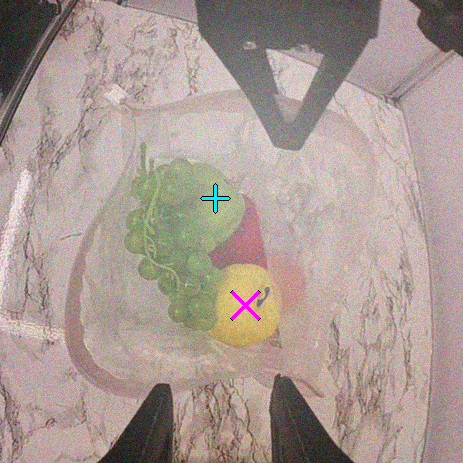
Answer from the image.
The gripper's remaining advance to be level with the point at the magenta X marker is 15 cm.
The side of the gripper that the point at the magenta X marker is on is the right.
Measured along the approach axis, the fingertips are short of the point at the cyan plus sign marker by 19 cm.
